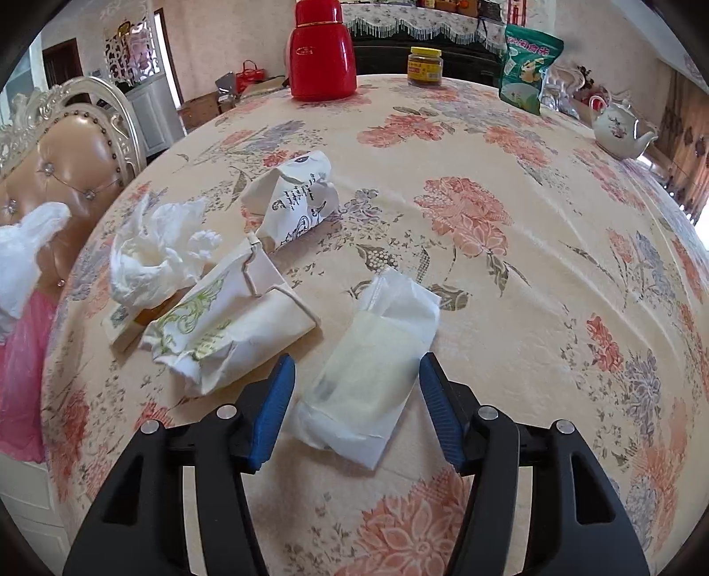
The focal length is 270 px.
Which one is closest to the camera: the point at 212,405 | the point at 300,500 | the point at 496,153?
the point at 300,500

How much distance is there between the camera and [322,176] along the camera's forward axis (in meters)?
0.180

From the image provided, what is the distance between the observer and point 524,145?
0.324m

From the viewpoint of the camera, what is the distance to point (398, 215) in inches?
8.42

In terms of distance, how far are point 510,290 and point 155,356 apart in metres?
0.215

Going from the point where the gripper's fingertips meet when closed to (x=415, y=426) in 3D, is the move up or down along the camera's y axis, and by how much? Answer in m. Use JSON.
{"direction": "down", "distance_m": 0.030}

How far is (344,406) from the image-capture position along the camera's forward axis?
11.7 centimetres

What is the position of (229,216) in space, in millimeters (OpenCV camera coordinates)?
(-116, -70, 225)

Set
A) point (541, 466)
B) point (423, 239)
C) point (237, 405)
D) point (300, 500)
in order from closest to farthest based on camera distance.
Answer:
1. point (541, 466)
2. point (237, 405)
3. point (300, 500)
4. point (423, 239)

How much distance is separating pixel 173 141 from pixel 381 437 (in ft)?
11.147

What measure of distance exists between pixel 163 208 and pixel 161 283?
59 mm

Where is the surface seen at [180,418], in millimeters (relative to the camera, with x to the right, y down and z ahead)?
(-102, 73, 122)

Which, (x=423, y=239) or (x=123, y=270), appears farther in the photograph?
(x=423, y=239)

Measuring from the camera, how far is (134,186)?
11.84 inches

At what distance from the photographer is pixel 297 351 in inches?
5.86

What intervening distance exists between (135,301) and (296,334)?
11.4cm

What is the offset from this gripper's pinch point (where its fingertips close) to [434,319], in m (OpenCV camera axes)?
(0.041, -0.022, 0.014)

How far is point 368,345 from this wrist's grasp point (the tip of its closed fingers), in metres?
0.012

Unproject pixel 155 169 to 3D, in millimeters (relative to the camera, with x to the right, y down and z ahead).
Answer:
(-328, -202, 323)

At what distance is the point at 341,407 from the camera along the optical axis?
11.7 centimetres

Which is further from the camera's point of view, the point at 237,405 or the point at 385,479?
the point at 385,479

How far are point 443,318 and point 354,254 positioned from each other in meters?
0.076

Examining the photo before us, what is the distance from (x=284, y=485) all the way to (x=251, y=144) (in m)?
0.387

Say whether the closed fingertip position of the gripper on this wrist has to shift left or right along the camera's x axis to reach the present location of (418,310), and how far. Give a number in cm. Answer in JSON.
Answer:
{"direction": "right", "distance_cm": 3.2}

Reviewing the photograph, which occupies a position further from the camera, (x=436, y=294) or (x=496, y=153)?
(x=496, y=153)

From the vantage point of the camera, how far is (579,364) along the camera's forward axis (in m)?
0.132

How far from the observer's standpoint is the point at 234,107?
8.956 feet
